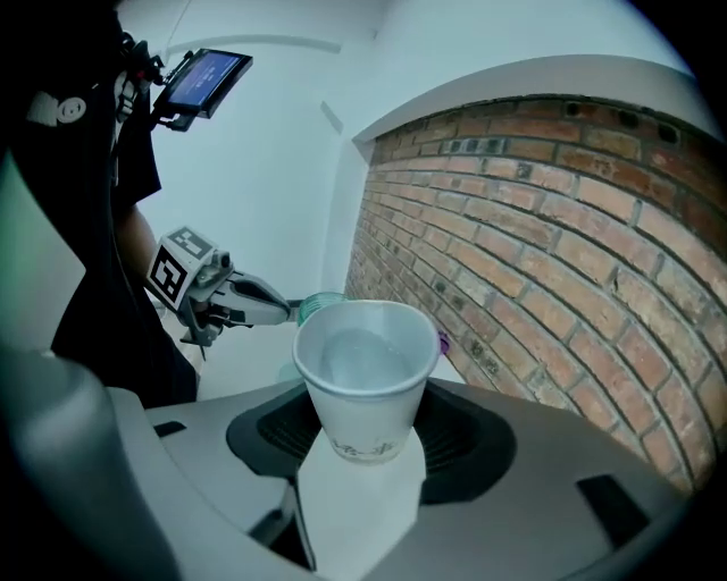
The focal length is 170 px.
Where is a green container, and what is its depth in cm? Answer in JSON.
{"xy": [316, 301], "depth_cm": 15.8}
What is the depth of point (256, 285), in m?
0.229
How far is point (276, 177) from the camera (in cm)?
93.6
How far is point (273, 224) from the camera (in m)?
1.106
